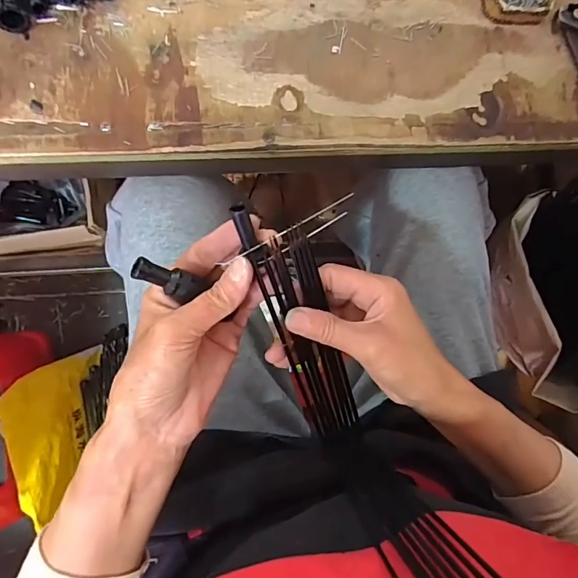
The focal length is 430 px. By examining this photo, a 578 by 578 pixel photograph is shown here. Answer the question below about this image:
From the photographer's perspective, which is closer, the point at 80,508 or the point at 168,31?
the point at 80,508

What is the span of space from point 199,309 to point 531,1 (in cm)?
39.0

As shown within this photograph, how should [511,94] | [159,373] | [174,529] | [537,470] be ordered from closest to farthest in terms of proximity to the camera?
[159,373] → [537,470] → [511,94] → [174,529]

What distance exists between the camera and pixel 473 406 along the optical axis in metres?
0.286

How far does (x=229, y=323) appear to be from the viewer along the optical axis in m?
0.304

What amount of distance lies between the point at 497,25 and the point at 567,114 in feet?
0.334

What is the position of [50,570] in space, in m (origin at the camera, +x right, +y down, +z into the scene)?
(-0.143, 0.170, 0.281)

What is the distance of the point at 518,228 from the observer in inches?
26.36

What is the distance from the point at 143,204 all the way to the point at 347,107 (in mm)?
198

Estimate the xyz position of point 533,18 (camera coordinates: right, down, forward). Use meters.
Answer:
(0.212, -0.235, 0.347)

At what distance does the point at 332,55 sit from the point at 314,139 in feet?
0.257

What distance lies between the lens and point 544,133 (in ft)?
1.158

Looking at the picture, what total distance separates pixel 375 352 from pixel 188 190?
0.233 meters

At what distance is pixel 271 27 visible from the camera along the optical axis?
0.366 meters

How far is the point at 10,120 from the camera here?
35.4cm

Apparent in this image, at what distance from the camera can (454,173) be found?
15.86 inches

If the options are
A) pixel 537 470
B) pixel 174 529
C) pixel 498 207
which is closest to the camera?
pixel 537 470

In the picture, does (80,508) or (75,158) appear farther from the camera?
(75,158)

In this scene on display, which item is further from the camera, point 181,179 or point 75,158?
point 181,179

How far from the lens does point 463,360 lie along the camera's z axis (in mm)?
421

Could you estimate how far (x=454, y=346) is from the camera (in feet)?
1.370

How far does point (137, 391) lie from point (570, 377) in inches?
31.97

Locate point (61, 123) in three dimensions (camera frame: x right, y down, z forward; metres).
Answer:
(-0.175, -0.130, 0.354)
